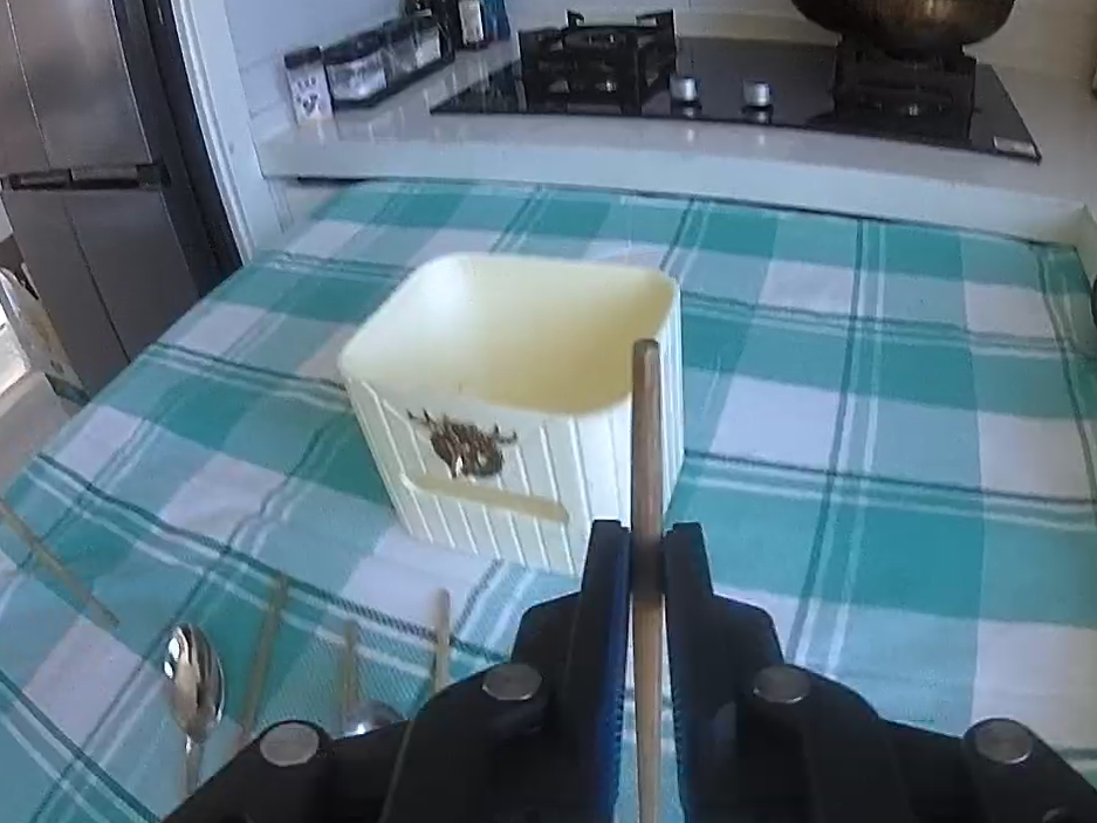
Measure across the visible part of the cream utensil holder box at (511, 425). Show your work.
True span ≈ 17.9 cm
Endpoints: (511, 255), (511, 560)
Apparent span = 560 − 255 = 305 px
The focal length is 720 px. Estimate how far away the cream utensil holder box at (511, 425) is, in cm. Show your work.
Distance = focal length × true span ÷ apparent span = 720 × 17.9 ÷ 305 = 42.3 cm
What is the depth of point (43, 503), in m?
0.429
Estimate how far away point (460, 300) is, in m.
0.437
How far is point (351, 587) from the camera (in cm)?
38.4
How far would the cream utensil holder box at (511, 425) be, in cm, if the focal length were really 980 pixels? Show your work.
Distance = focal length × true span ÷ apparent span = 980 × 17.9 ÷ 305 = 57.5 cm
